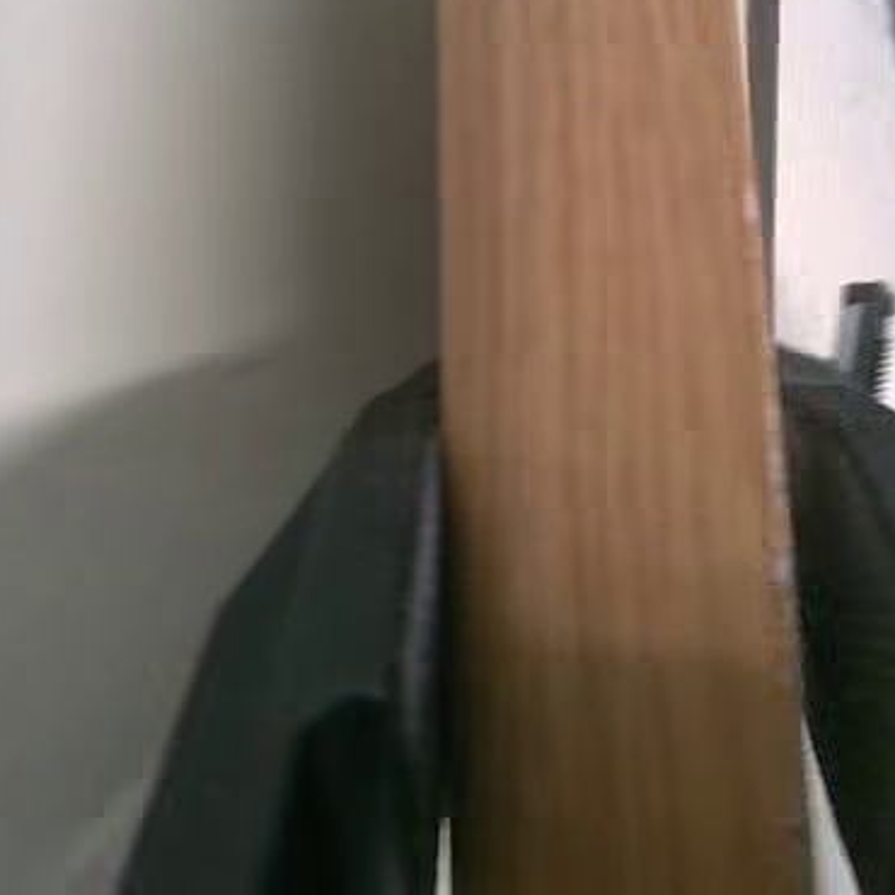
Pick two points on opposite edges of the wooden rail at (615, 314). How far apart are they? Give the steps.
Physical span ~ 2.4 cm
Opposite edges: (442, 320), (764, 309)
Span in the image = sqrt((764 - 442)**2 + (320 - 309)**2) = 322 px
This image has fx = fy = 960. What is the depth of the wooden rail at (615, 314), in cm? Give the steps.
Distance from the camera = focal length * physical span / span in the image = 960 * 2.4 / 322 = 7.2 cm
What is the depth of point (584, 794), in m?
0.063
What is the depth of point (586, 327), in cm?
7.0
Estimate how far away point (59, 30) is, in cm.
9.4
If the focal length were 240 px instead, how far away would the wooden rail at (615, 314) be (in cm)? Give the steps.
Distance from the camera = focal length * physical span / span in the image = 240 * 2.4 / 322 = 1.8 cm
